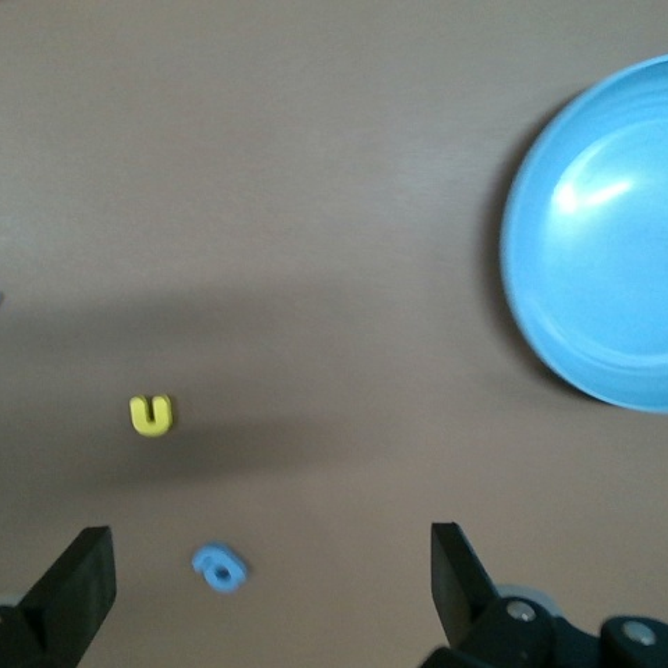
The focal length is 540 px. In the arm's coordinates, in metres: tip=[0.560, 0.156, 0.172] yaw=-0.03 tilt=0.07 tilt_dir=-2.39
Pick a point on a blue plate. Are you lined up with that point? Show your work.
Blue plate: pixel (626, 240)
Spot straight below the gripper: (302, 384)
Offset right in the image ≈ 0.193 m
Offset up in the image ≈ 0.089 m
Image right, in the arm's axes = (cos(yaw), sin(yaw)) = (cos(-0.03), sin(-0.03)) = (1.000, -0.030)
Image up, in the arm's axes = (-sin(yaw), cos(yaw)) = (0.030, 1.000)
Move = offset right × image right + offset up × image up = 0.193 × (1.000, -0.030) + 0.089 × (0.030, 1.000) = (0.196, 0.083) m
New position = tip + move = (0.560, 0.156) + (0.196, 0.083) = (0.756, 0.239) m
Length of the move = √(0.196² + 0.083²) = 0.213 m
Lined up (within 0.02 m)? 0.213 ≥ 0.02, so no
